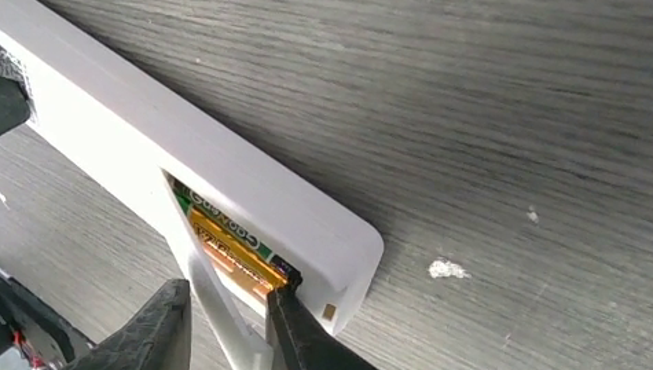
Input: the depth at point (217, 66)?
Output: 14.8 cm
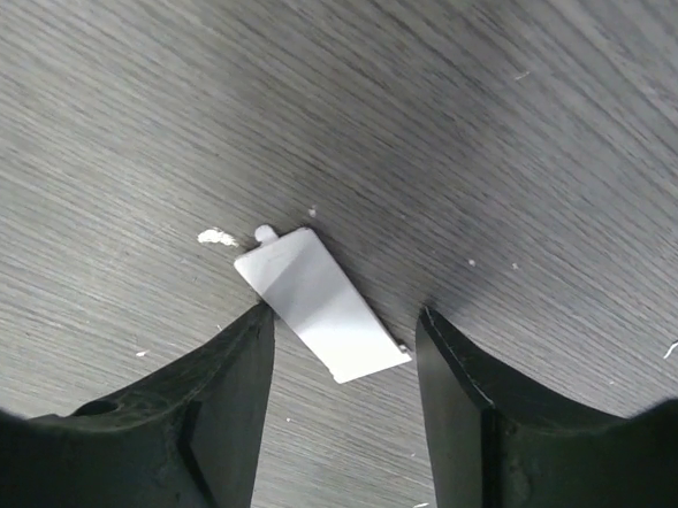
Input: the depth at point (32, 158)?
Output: 11.8 cm
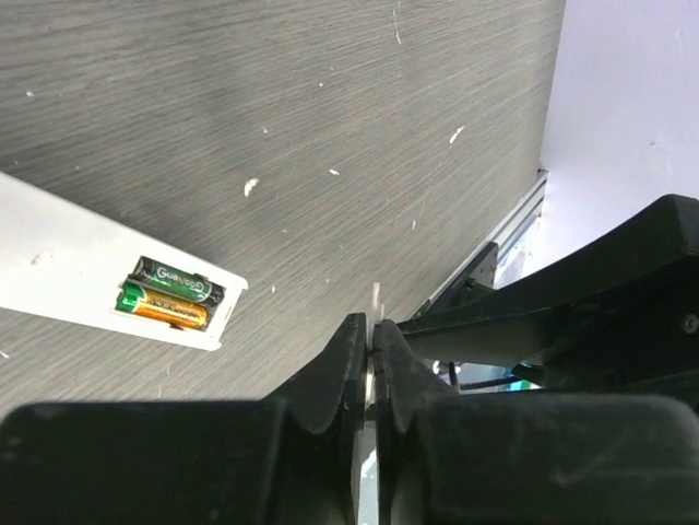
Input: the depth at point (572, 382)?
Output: 17.0 cm
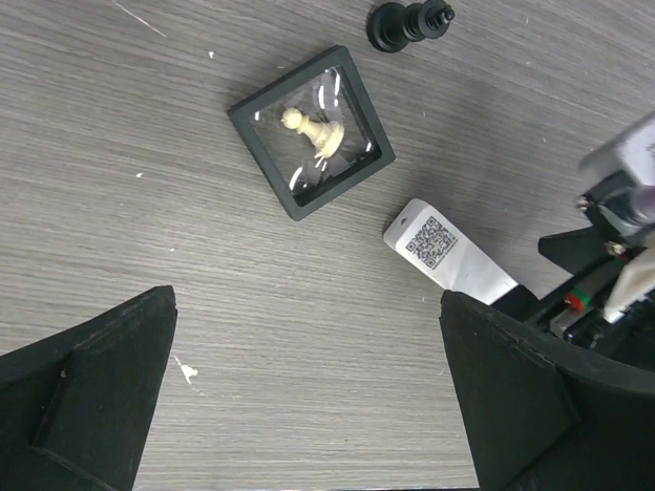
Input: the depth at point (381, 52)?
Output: 25.8 cm
